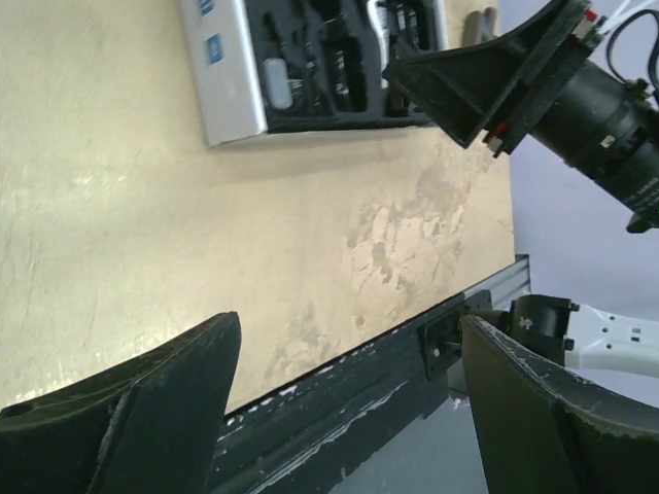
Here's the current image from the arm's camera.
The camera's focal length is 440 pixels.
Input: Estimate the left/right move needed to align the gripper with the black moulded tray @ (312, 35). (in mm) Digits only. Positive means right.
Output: -35
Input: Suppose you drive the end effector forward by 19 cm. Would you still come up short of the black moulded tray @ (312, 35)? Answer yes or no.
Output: Yes
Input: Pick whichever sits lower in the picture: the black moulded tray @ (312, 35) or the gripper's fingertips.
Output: The gripper's fingertips
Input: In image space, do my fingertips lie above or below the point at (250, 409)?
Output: Above
